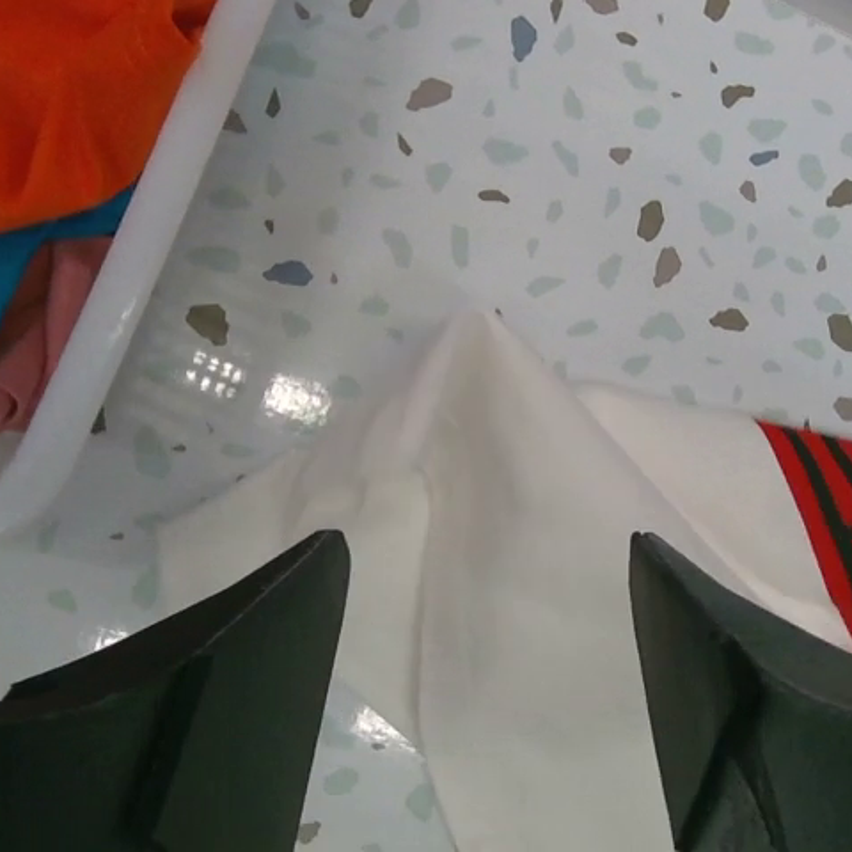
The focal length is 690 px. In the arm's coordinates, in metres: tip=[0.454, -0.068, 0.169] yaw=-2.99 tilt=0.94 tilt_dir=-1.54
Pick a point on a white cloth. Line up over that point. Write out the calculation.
White cloth: at (487, 489)
Going straight down, the gripper lands at: (439, 519)
Gap right in the image ≈ 0.019 m
Gap up in the image ≈ 0.012 m
Image right, in the arm's axes = (cos(yaw), sin(yaw)) = (cos(-2.99), sin(-2.99)) = (-0.989, -0.151)
Image up, in the arm's axes = (-sin(yaw), cos(yaw)) = (0.151, -0.989)
Move = gap right * image right + gap up * image up = 0.019 * (-0.989, -0.151) + 0.012 * (0.151, -0.989) = (-0.017, -0.015) m
New position = tip + move = (0.454, -0.068) + (-0.017, -0.015) = (0.437, -0.083) m
Length of the move = sqrt((-0.017)^2 + (-0.015)^2) = 0.023 m
Lined up before moving (within 0.02 m)? 0.023 >= 0.02, so no
